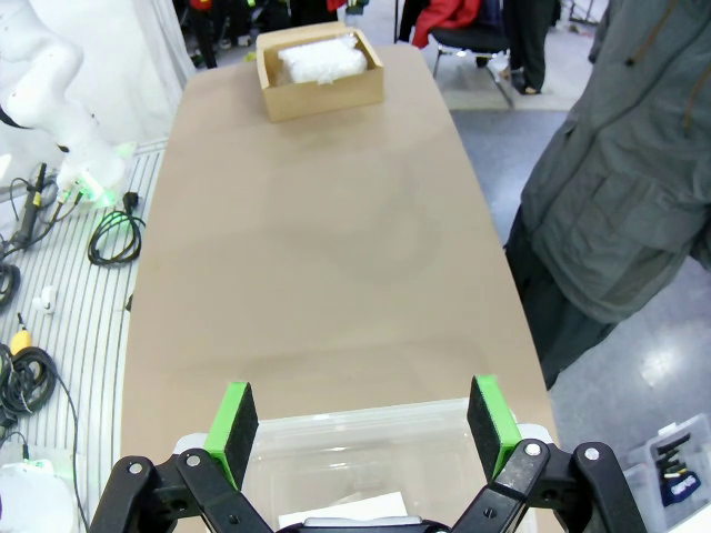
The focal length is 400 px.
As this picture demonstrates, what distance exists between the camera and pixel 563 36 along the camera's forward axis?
280.7cm

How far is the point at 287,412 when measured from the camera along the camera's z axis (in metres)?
0.497

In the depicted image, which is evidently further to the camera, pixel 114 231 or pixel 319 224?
pixel 114 231

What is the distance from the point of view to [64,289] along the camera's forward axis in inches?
29.99

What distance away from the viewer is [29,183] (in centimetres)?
86.9

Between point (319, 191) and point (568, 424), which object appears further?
point (568, 424)

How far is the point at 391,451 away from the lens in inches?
18.44

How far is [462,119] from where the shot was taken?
2.111m

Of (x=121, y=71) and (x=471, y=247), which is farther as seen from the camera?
(x=121, y=71)

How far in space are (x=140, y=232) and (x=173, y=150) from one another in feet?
0.655

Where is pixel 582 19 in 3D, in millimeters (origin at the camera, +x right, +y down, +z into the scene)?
(2245, -2523, 2985)

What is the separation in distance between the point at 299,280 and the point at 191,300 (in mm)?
171

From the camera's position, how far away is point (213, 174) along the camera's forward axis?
0.718 metres

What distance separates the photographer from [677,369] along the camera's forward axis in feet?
4.436

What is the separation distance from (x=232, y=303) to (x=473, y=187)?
0.443 metres

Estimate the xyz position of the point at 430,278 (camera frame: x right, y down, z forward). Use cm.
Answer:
(10.9, 0.5, 58.7)

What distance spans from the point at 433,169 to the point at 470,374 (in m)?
0.369
